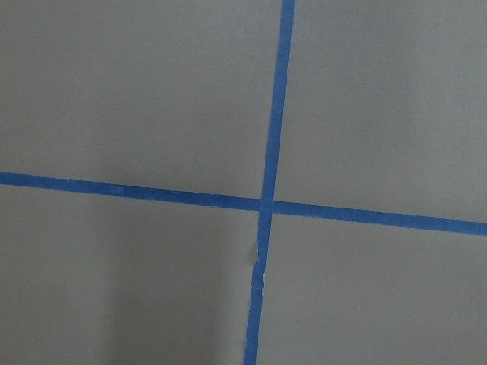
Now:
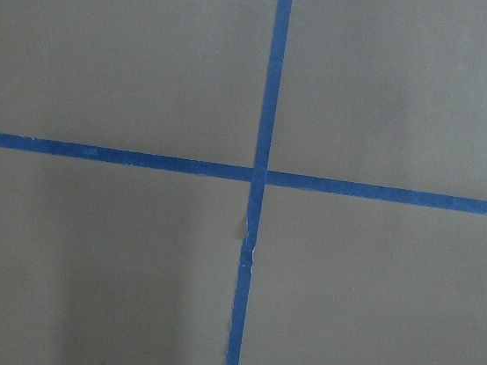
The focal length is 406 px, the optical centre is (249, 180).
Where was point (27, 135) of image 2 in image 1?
[63, 177]
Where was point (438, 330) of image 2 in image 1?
[441, 346]
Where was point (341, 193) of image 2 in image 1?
[342, 219]
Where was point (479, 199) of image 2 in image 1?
[473, 221]
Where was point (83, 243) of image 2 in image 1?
[113, 270]
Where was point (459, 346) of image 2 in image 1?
[463, 362]
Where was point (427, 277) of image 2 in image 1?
[428, 296]
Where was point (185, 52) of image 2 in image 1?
[198, 99]
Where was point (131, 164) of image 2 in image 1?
[153, 199]
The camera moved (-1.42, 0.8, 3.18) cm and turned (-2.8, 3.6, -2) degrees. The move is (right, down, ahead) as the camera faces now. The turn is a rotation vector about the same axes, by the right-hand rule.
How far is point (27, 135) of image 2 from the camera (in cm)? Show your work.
Same point in image 1: (63, 177)
Lens distortion: small
With the camera's turn undone = (63, 177) rotated by (2.8, -3.6, 2) degrees = (31, 150)
Parallax in y = 150 - 135 = 15 px
Pixels from centre = 150 - 180 = -30 px
Depth = (focal length * move down - pixels from centre * move ahead) / parallax = (406 * 0.8 - (-30) * 3.18) / 15 = (324.8 - (-95.4)) / 15 = 420.2 / 15 = 28.0 cm
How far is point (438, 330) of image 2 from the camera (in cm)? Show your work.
Same point in image 1: (441, 346)
Lens distortion: small
With the camera's turn undone = (441, 346) rotated by (2.8, -3.6, 2) degrees = (402, 325)
Parallax in x = 402 - 438 = -36 px
Pixels from centre = 402 - 249 = 153 px
Depth = (focal length * move right - pixels from centre * move ahead) / parallax = (406 * (-1.42) - 153 * 3.18) / (-36) = (-576.52 - 486.54) / (-36) = -1063.06 / (-36) = 29.5 cm
